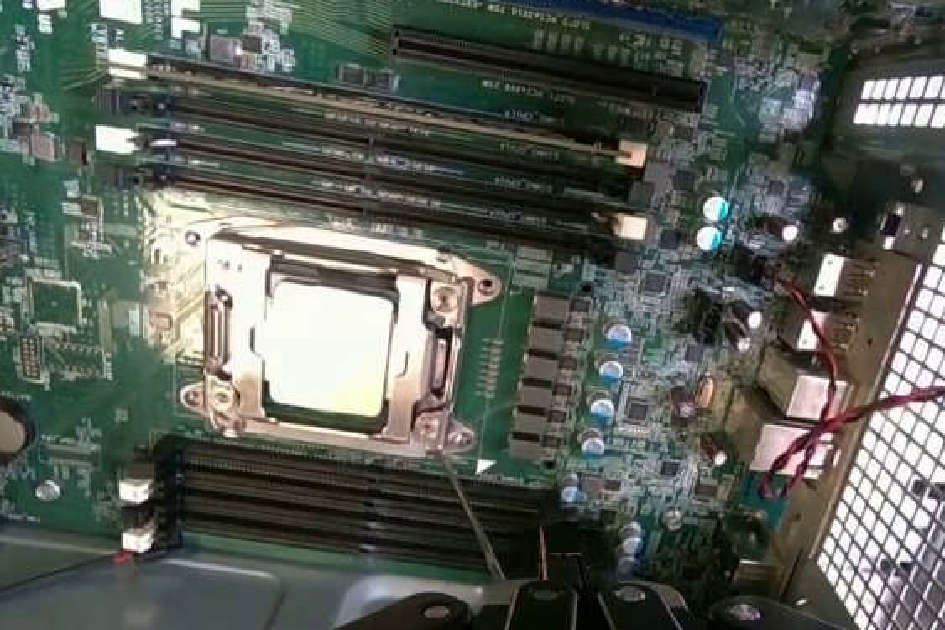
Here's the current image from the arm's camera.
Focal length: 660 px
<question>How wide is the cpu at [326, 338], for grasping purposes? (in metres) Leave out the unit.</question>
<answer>0.042</answer>
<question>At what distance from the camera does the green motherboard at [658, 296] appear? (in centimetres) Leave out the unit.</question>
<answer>21.7</answer>
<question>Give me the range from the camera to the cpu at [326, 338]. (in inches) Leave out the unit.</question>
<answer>8.4</answer>
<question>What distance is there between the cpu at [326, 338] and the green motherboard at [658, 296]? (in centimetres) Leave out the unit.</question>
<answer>10.9</answer>
